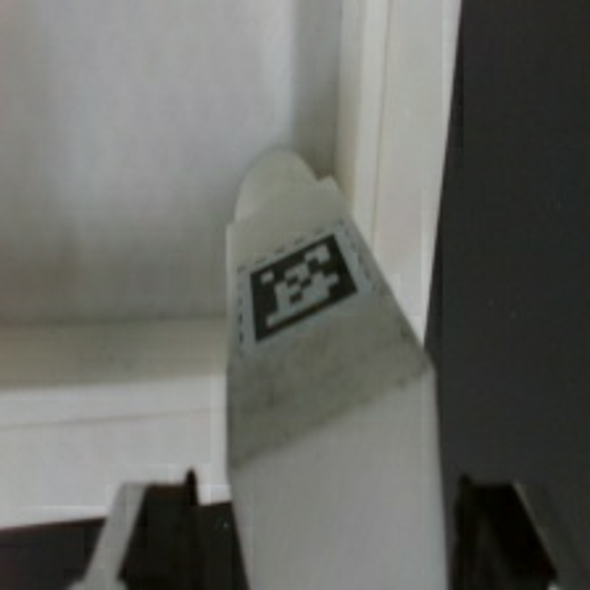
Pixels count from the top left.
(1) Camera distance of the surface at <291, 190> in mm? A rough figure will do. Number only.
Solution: 121
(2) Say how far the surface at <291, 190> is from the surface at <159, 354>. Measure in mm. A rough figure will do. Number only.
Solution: 54
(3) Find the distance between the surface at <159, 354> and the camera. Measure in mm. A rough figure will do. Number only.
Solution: 136
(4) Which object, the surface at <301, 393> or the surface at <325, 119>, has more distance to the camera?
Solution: surface at <325, 119>
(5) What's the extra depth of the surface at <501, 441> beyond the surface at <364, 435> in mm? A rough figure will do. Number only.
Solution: 135
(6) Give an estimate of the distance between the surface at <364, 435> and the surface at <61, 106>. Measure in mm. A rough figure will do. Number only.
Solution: 115
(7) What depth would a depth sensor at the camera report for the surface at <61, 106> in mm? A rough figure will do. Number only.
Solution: 129
